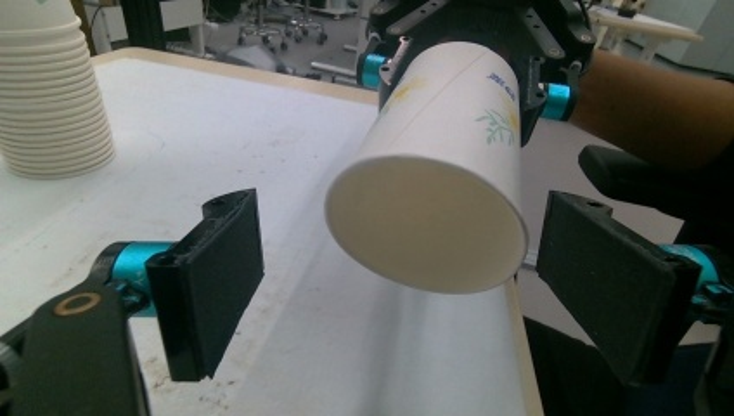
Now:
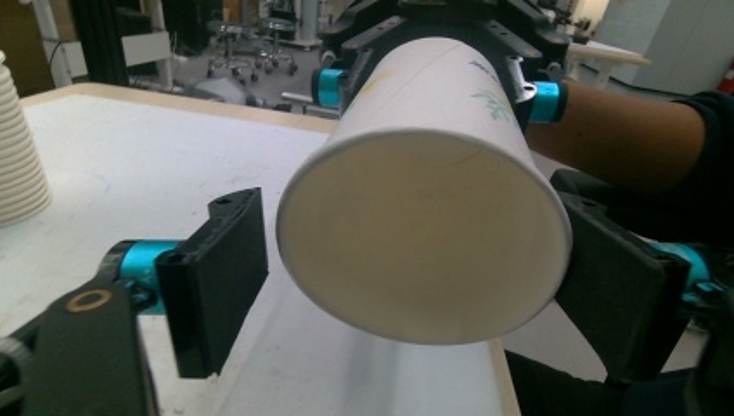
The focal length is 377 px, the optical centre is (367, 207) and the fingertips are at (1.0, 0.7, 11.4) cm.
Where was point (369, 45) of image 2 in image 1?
[410, 33]
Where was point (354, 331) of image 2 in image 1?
[384, 281]
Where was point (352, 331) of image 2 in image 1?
[383, 280]
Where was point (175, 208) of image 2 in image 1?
[223, 166]
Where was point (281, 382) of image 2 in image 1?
[321, 316]
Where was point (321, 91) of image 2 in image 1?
[364, 73]
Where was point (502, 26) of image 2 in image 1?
[537, 17]
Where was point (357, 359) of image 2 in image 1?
[387, 304]
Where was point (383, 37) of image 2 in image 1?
[424, 23]
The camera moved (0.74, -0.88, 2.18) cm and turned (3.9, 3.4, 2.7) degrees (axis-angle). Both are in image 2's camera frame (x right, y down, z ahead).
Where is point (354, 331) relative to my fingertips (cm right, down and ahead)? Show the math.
Same point in image 1: (384, 281)
Lens distortion: small, but the point shifts too little to triangulate reliably
Estimated depth ≈ 22.0 cm
Right of the camera = (x − centre x) × depth / focal length = (354 − 367) × 22.0 / 377 = -0.8 cm
Down from the camera = (y − centre y) × depth / focal length = (331 − 207) × 22.0 / 377 = 7.2 cm
Offset = (right, down, depth) − fingertips = (-0.8, 7.2, 22.0) − (1.0, 0.7, 11.4) = (-1.8, 6.5, 10.6) cm
Would closing now pinch that exact spot? no
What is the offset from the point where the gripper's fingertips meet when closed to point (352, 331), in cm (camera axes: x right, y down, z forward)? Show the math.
Same point in image 1: (383, 280)
Lens distortion: small, but the point shifts too little to triangulate reliably
Estimated depth ≈ 22.0 cm
Right of the camera = (x − centre x) × depth / focal length = (352 − 367) × 22.0 / 377 = -0.9 cm
Down from the camera = (y − centre y) × depth / focal length = (331 − 207) × 22.0 / 377 = 7.2 cm
Offset = (right, down, depth) − fingertips = (-0.9, 7.2, 22.0) − (1.0, 0.7, 11.4) = (-1.9, 6.5, 10.6) cm
Would closing now pinch that exact spot? no
